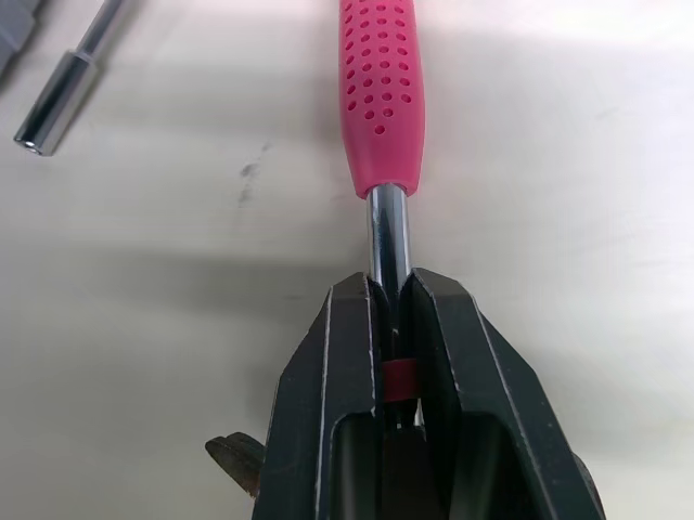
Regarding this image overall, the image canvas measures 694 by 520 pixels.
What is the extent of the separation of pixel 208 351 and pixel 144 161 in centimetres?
6.0

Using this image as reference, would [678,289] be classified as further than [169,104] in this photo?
No

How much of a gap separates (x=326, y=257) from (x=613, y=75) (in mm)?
103

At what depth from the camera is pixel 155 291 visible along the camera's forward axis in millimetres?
112

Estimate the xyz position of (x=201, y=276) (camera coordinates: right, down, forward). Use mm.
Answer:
(-38, 5, 113)

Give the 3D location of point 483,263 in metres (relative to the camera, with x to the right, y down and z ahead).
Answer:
(0.035, 0.001, 0.109)

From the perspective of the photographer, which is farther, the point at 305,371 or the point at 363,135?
the point at 363,135

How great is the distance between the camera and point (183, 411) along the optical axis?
10.1cm

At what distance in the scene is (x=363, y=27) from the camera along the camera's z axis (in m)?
0.113

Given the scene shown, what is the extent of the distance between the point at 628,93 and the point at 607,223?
44mm

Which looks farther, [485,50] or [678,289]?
[485,50]

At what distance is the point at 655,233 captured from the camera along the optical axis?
11.1 centimetres

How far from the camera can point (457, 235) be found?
0.365 feet

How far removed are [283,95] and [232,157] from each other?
0.98 inches

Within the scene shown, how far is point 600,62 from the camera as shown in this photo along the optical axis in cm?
12.8

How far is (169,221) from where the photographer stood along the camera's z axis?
0.118 meters

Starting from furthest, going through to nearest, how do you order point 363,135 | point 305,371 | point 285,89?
1. point 285,89
2. point 363,135
3. point 305,371

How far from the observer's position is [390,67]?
0.106 meters

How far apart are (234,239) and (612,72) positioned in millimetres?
123

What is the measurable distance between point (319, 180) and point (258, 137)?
0.023 meters

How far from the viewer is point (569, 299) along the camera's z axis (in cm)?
10.6

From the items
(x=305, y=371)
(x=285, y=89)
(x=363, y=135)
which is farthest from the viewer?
(x=285, y=89)

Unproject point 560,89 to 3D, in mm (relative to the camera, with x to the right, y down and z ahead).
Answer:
(64, -50, 125)
